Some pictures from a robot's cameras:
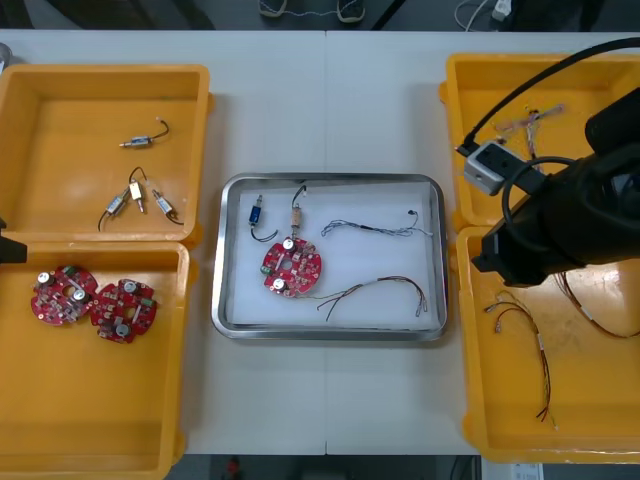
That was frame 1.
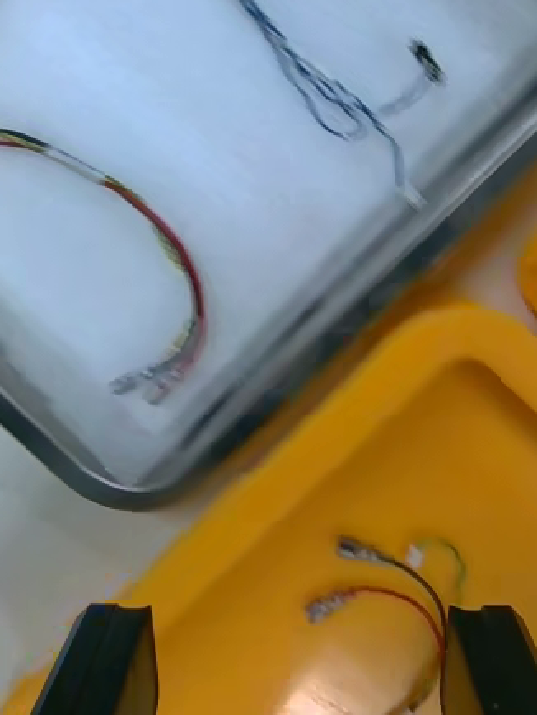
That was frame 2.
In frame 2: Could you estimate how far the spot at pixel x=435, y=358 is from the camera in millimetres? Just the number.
178
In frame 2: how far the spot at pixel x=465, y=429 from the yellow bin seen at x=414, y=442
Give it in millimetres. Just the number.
20
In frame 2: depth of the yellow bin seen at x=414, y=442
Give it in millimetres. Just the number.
253
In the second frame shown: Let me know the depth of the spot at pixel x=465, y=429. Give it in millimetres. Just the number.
248
